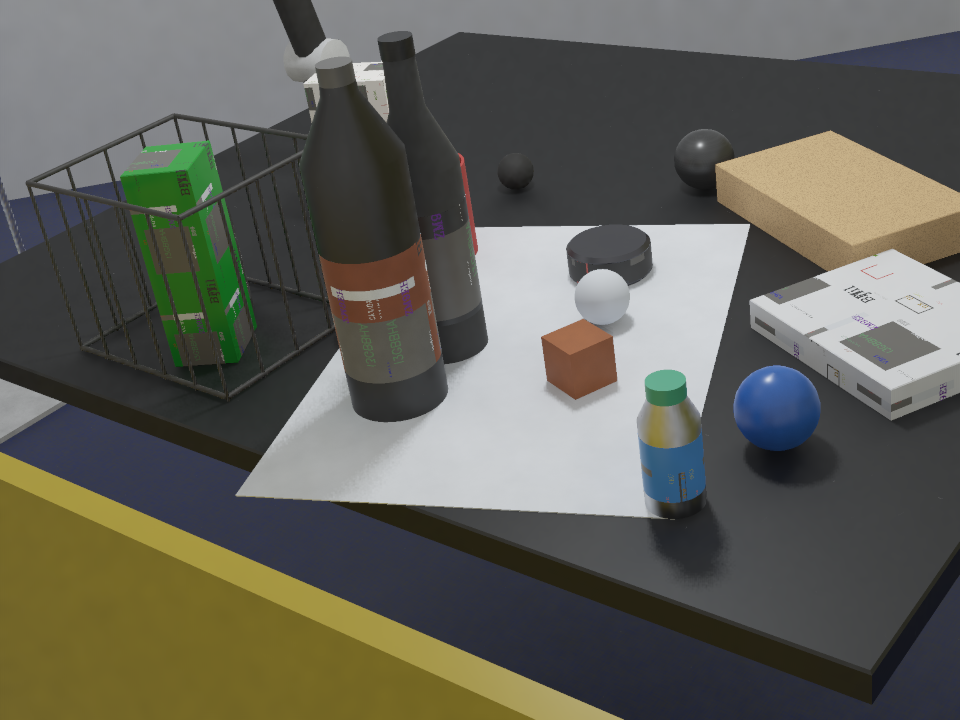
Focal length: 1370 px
Measured from the camera, the bottle at (436, 203) is 1.20 m away.
The depth at the ball at (602, 297) is 1.26 m.
Depth-wise, of the point at (602, 551) and the point at (773, 300), the nearer is the point at (602, 551).
